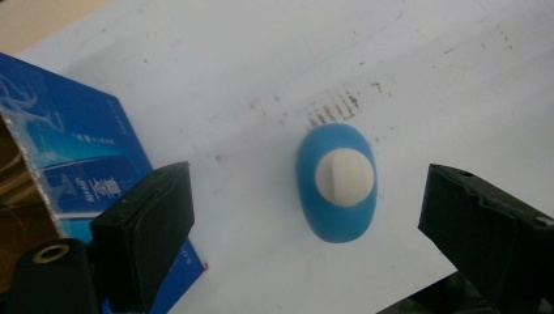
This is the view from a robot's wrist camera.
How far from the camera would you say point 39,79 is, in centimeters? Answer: Its depth is about 24.1 centimeters.
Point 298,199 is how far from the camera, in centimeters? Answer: Its depth is about 34.9 centimeters.
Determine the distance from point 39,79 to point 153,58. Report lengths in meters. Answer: 0.142 meters
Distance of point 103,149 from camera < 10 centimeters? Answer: No.
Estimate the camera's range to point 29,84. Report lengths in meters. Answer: 0.226 meters, roughly.
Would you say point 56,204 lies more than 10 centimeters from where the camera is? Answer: Yes.
